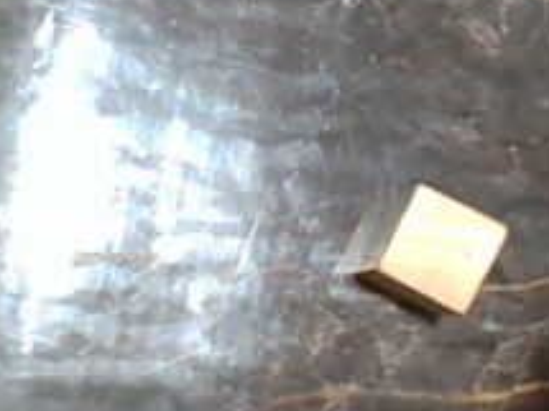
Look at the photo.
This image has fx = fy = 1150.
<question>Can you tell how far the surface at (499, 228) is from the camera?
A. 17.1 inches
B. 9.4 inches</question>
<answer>B.</answer>
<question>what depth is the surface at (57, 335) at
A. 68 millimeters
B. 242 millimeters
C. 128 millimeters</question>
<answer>B.</answer>
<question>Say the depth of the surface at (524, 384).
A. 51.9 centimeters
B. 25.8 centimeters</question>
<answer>B.</answer>
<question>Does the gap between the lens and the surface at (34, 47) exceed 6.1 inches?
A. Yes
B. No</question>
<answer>A.</answer>
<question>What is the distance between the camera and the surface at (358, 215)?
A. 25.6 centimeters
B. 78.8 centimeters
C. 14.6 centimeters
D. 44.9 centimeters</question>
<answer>A.</answer>
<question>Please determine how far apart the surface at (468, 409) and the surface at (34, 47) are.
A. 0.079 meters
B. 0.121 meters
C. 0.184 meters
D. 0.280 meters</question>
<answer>B.</answer>
